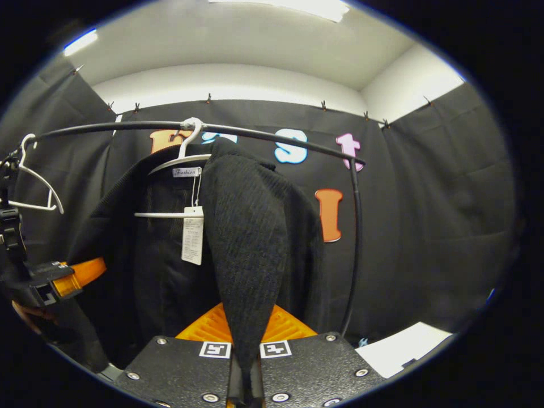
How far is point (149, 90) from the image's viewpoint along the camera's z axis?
127.2cm

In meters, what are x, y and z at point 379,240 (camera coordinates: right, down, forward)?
(0.687, 0.249, 0.985)

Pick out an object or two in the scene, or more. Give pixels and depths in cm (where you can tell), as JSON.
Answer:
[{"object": "empty hanger", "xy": [31, 205]}, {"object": "curved black rail", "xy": [275, 138], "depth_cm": 36.6}, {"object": "black garment", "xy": [247, 238]}]

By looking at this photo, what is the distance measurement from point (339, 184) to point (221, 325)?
1.050 meters

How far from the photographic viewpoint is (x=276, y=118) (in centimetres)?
105.4

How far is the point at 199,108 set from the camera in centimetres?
99.9

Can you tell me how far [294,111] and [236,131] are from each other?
971 millimetres

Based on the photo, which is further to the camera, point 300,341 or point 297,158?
point 297,158

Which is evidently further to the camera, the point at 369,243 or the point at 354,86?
the point at 354,86

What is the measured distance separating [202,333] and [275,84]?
2681 millimetres

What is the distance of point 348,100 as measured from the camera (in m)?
2.186

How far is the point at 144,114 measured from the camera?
0.925 meters

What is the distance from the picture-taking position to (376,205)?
1031 mm

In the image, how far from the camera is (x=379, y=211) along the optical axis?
102.8 cm

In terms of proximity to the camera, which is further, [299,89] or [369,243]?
[299,89]

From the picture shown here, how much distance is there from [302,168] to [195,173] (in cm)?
81.9

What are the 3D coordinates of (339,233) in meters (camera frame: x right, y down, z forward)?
(0.377, 0.178, 0.950)

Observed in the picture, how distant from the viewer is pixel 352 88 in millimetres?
2316
